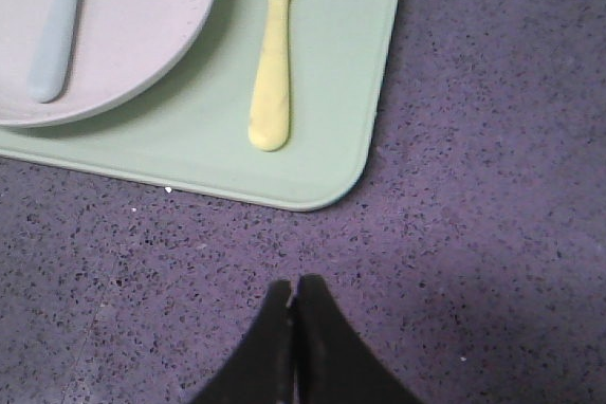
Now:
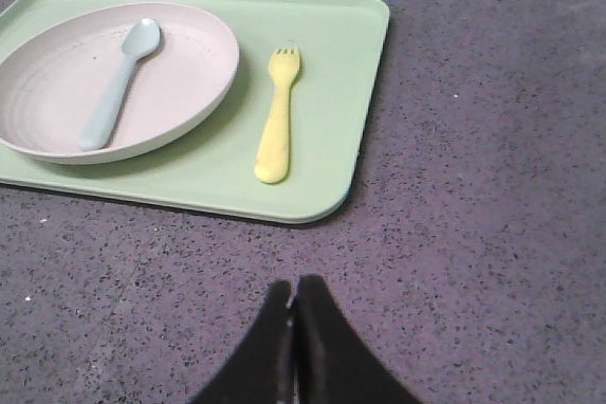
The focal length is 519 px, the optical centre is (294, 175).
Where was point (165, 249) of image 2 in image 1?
[148, 237]
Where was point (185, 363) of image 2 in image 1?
[181, 384]
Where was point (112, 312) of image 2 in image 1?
[94, 319]
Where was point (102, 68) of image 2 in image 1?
out of view
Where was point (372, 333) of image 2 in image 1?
[390, 352]
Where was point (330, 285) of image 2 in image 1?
[341, 288]
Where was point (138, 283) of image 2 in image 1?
[120, 283]
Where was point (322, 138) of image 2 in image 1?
[330, 81]
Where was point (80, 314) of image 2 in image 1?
[59, 321]
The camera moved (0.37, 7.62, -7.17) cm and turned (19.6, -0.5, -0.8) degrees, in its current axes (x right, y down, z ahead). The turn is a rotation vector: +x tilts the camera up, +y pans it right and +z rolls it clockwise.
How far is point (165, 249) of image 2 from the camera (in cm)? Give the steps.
Same point in image 1: (148, 237)
Lens distortion: small
Without the rotation = (148, 237) rotated by (-19.6, 0.5, 0.8) degrees = (135, 430)
Disparity in y = 430 - 249 = 181 px
Pixels from centre = 430 - 175 = 255 px
Depth = (focal length × move down - pixels from centre × move ahead) / disparity = (519 × 7.62 - 255 × (-7.17)) / 181 = (3954.78 - (-1828.35)) / 181 = 5783.13 / 181 = 32.0 cm
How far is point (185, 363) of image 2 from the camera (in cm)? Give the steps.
Same point in image 1: (181, 384)
Lens distortion: small
Without the rotation = (181, 384) rotated by (-19.6, 0.5, 0.8) degrees = (154, 632)
Disparity in y = 632 - 363 = 269 px
Pixels from centre = 632 - 175 = 457 px
Depth = (focal length × move down - pixels from centre × move ahead) / disparity = (519 × 7.62 - 457 × (-7.17)) / 269 = (3954.78 - (-3276.69)) / 269 = 7231.47 / 269 = 26.9 cm
